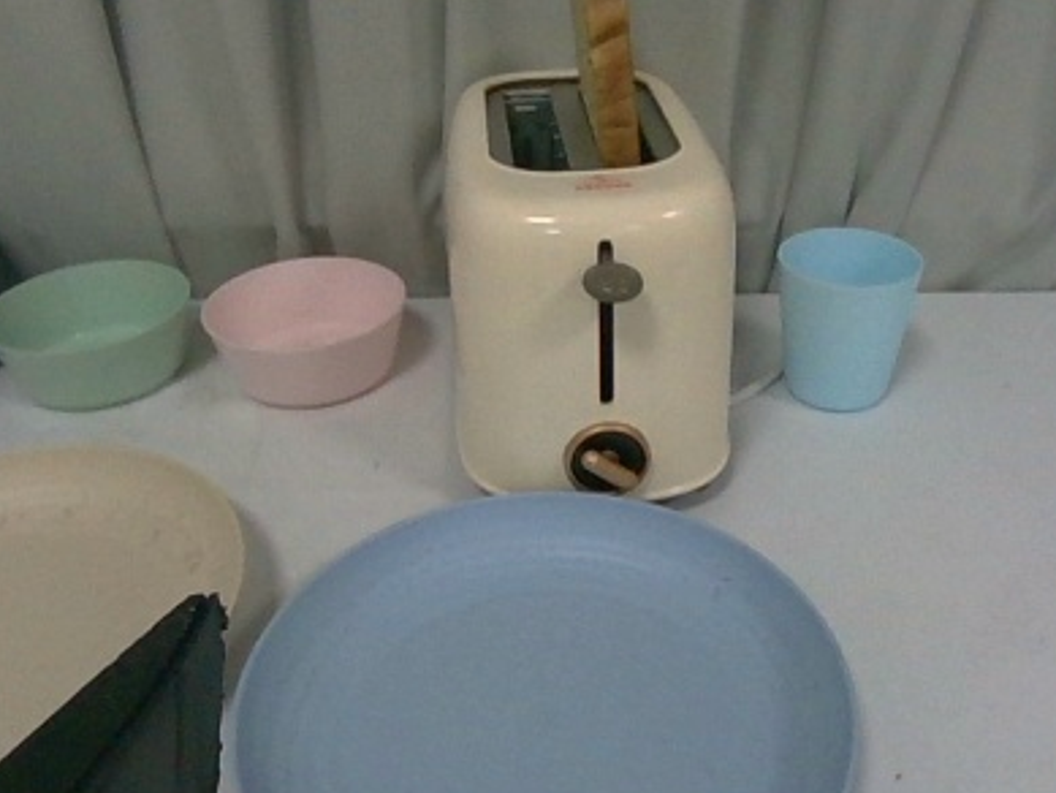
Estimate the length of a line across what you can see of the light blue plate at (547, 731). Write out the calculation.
True size ≈ 21.8 cm
Edge pixels: (237, 740), (853, 740)
Apparent size = 853 - 237 = 616 px
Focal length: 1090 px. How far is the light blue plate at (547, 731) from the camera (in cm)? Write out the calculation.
Distance = focal length * true size / apparent size = 1090 * 21.8 / 616 = 38.6 cm
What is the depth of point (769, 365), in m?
0.63
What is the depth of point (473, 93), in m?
0.60
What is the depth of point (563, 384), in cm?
47.9
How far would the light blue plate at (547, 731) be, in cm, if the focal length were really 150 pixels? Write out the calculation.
Distance = focal length * true size / apparent size = 150 * 21.8 / 616 = 5.3 cm
